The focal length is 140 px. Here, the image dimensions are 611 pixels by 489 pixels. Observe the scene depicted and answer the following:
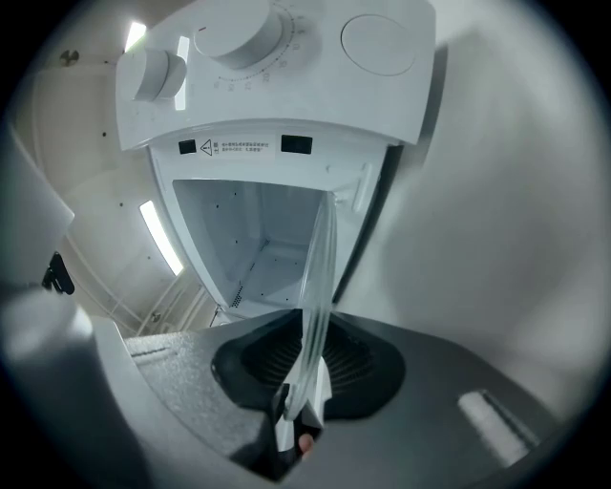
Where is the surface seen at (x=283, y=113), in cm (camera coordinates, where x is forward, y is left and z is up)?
(4.8, 1.1, 5.4)

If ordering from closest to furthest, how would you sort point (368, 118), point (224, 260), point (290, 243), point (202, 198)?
point (368, 118) < point (202, 198) < point (224, 260) < point (290, 243)

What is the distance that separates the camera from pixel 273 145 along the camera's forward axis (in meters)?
0.077

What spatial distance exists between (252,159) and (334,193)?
0.194ft

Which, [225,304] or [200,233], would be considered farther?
[225,304]

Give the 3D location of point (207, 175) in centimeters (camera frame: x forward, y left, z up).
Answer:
(9.1, 7.8, 5.1)

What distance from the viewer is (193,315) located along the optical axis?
1.726m

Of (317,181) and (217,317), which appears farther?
(217,317)

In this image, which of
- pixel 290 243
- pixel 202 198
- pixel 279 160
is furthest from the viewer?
pixel 290 243

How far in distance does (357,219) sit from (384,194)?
3.4 cm

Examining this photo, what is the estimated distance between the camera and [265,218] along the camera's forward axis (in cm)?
37.3

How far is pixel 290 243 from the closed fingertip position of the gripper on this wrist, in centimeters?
32.1

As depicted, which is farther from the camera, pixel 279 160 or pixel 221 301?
pixel 221 301

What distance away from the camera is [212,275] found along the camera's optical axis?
185mm

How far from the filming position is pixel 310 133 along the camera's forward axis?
71mm

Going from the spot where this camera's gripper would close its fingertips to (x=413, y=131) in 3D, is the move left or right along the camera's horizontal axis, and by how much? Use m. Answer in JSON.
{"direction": "right", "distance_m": 0.052}

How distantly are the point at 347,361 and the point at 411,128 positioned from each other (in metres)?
0.125

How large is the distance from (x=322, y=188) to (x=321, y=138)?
3.1 cm

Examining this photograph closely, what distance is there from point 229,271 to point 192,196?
15.1 centimetres

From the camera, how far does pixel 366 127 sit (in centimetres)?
4.8

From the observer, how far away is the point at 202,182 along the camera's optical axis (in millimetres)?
140

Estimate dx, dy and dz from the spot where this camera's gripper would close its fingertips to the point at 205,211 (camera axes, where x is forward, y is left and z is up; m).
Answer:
(0.053, 0.125, 0.092)

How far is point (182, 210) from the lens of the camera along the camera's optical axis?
0.387 ft

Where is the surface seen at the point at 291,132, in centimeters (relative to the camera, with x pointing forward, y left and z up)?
(7.2, 1.0, 6.4)

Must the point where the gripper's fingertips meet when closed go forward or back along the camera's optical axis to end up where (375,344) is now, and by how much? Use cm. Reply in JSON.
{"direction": "back", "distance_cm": 4.9}

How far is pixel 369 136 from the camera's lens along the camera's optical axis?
6.8 centimetres

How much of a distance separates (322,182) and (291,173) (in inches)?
0.81
